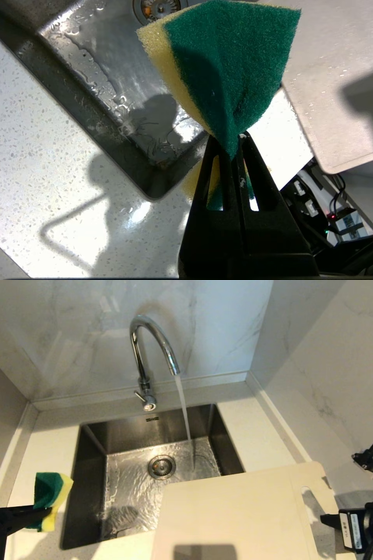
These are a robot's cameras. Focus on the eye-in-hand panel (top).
1. Give me the depth of the sponge at <224, 73>. Reply in plain English.
I'd estimate 8.6cm.
2. How far is the point at <217, 224> from where the picture was taken? Reply in plain English.
The camera is 7.3cm from the point at <217, 224>.
3. Camera-to-point at <131, 30> range? Reply in plain English.
It's roughly 55.3cm from the lens.
4. what is distance of the point at <67, 16> to the camera
Reply in plain English.
54.6cm.
5. If I'm looking through this camera, how far away is the point at <150, 265>? Reply in plain English.
31.3cm, roughly.
